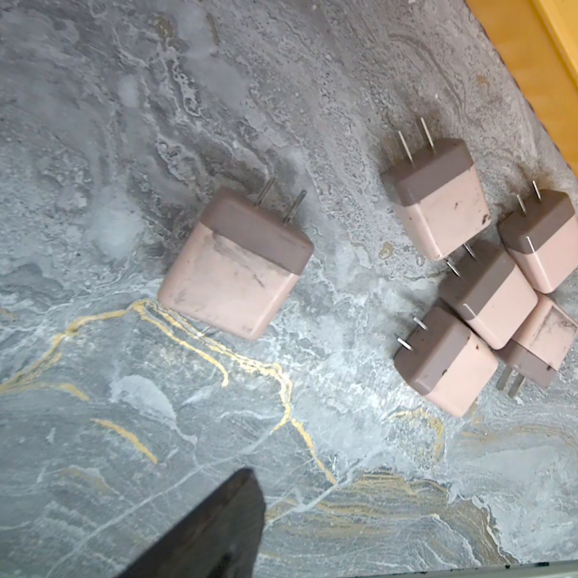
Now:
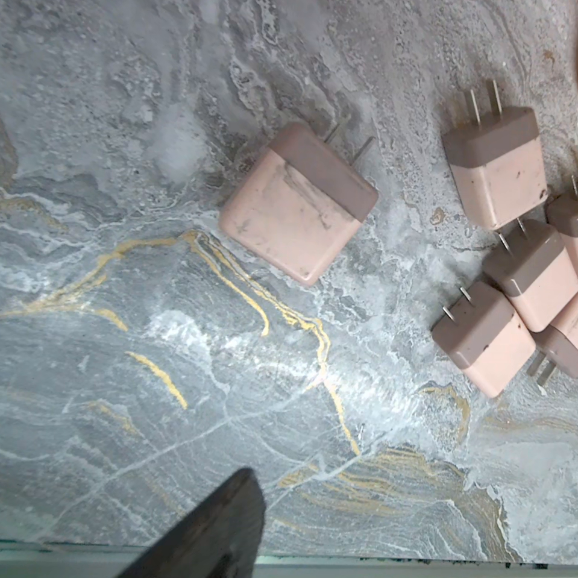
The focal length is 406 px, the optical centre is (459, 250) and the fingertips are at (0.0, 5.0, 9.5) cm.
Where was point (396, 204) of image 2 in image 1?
[342, 246]
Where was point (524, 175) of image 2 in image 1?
[462, 205]
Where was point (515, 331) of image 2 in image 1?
[474, 352]
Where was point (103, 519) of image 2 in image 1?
[90, 572]
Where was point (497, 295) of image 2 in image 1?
[452, 320]
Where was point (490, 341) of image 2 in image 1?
[448, 365]
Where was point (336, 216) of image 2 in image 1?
[272, 274]
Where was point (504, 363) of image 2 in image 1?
[466, 384]
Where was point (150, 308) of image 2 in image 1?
[109, 377]
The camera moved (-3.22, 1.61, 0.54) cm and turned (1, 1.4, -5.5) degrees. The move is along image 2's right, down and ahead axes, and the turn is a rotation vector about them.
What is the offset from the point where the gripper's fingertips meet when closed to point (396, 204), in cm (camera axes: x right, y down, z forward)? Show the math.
In image 1: (342, 246)
Lens distortion: small
Without the rotation = (342, 246) rotated by (-1, -1.4, 5.5) degrees = (332, 241)
Disparity in x = 332 - 396 = -64 px
Pixels from centre = 332 - 459 = -127 px
Depth = (focal length * move right - pixels from centre * move ahead) / disparity = (406 * (-3.22) - (-127) * 0.54) / (-64) = (-1307.32 - (-68.58)) / (-64) = -1238.74 / (-64) = 19.4 cm
Right of the camera = (x - centre x) * depth / focal length = (396 - 459) * 19.4 / 406 = -3.0 cm
Down from the camera = (y - centre y) * depth / focal length = (204 - 250) * 19.4 / 406 = -2.2 cm
Offset = (right, down, depth) - fingertips = (-3.0, -2.2, 19.4) - (0.0, 5.0, 9.5) = (-3.0, -7.2, 9.9) cm
Between the fingers? no
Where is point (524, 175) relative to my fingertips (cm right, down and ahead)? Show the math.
In image 1: (462, 205)
Lens distortion: small
Without the rotation = (462, 205) rotated by (-1, -1.4, 5.5) degrees = (456, 212)
Disparity in x = 456 - 524 = -68 px
Pixels from centre = 456 - 459 = -3 px
Depth = (focal length * move right - pixels from centre * move ahead) / disparity = (406 * (-3.22) - (-3) * 0.54) / (-68) = (-1307.32 - (-1.62)) / (-68) = -1305.7 / (-68) = 19.2 cm
Right of the camera: about 3.1 cm
Down from the camera: about -3.3 cm
Offset = (right, down, depth) - fingertips = (3.1, -3.3, 19.2) - (0.0, 5.0, 9.5) = (3.1, -8.3, 9.7) cm
Between the fingers? no
